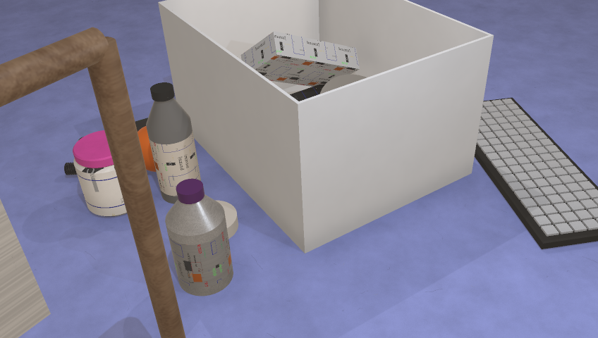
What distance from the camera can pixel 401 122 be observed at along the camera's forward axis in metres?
0.741

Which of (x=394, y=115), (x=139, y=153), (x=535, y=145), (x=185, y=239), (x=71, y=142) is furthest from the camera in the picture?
(x=71, y=142)

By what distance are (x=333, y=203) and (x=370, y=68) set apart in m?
0.348

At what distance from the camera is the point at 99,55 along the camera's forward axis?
1.146 feet

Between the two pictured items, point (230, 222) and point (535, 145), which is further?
point (535, 145)

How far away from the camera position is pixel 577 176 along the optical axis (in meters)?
0.842

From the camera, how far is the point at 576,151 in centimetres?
92.1

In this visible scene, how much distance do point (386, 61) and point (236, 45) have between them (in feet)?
0.851

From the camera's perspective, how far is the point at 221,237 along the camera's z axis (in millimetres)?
677

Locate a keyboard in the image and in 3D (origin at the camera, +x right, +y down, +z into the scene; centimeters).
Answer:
(536, 177), at (34.0, 1.2, 84.4)

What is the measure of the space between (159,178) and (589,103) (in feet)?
2.458

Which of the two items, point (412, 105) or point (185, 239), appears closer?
point (185, 239)

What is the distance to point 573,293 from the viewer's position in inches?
27.05

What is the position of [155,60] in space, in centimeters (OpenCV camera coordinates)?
(-30.7, -23.3, 126.1)

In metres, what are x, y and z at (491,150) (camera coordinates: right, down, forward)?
(0.296, -0.029, 0.904)

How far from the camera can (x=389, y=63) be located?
3.136ft

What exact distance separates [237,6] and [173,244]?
0.476 meters

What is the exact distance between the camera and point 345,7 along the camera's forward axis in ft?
3.303
